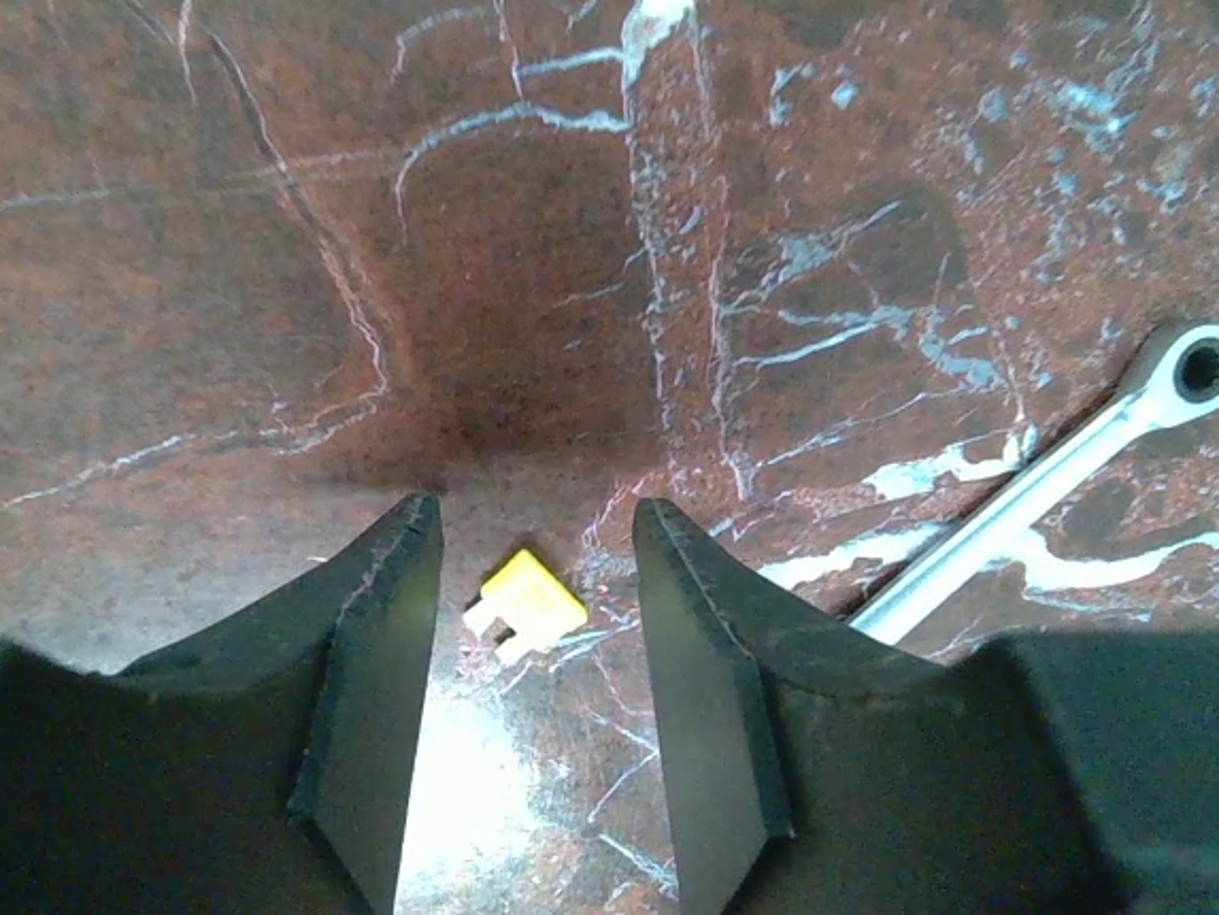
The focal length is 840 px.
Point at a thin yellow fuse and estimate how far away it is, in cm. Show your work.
Position in the image: (522, 596)
Opposite edges: (490, 580), (552, 645)
Apparent size = √((552 − 490)² + (645 − 580)²) = 90 px
Real size ≈ 1.9 cm
Depth = focal length × real size / apparent size = 840 × 1.9 / 90 = 17.7 cm
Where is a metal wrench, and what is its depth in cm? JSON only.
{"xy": [1169, 384], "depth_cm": 16.3}
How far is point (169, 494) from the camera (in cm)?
15.2
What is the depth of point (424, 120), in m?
0.142
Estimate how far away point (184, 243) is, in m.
0.142
